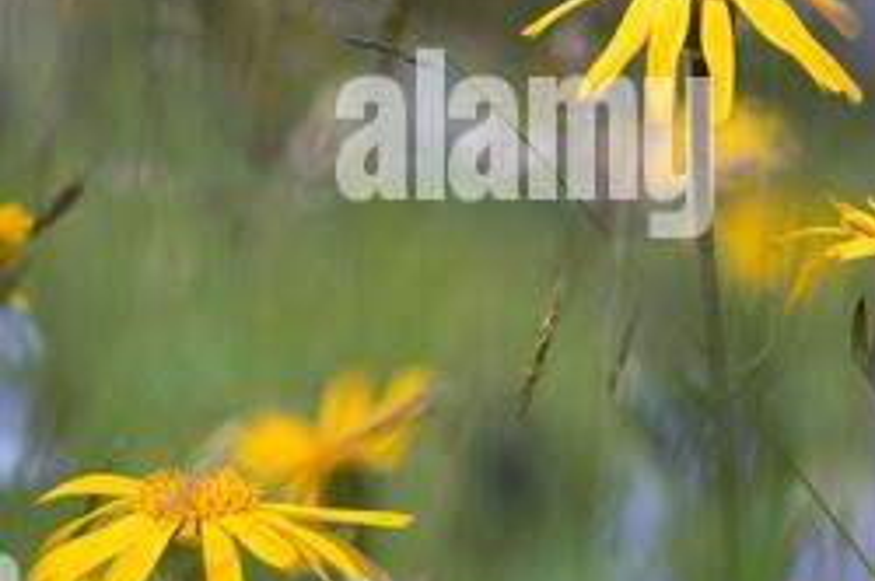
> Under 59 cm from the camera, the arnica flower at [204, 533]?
No.
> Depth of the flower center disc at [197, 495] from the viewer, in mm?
Around 756 mm.
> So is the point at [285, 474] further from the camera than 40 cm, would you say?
Yes.
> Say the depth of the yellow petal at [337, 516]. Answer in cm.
Around 74 cm.
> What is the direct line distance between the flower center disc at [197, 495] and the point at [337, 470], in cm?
Around 15 cm.
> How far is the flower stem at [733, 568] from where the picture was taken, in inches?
Around 30 in.
